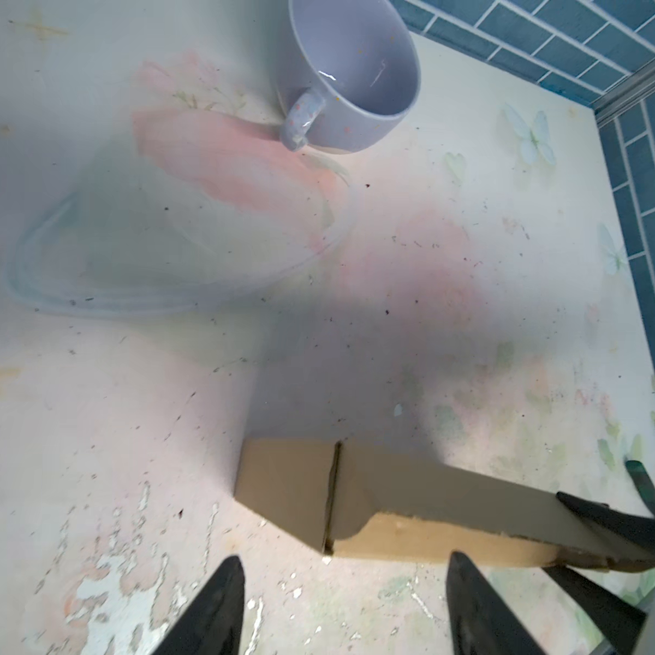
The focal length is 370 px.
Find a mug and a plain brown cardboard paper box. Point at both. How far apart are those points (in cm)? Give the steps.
Mug: pixel (347, 64), depth ≈ 34.0 cm
Plain brown cardboard paper box: pixel (362, 501), depth ≈ 13.2 cm
Offset across the image ≈ 30.2 cm
Depth offset = 34.0 - 13.2 = 20.8 cm
Distance = √(offset across the image² + depth offset²) = √(30.2² + 20.8²) = 36.7 cm
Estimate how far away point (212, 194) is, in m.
0.290
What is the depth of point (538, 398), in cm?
45.3
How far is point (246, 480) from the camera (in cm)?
25.1
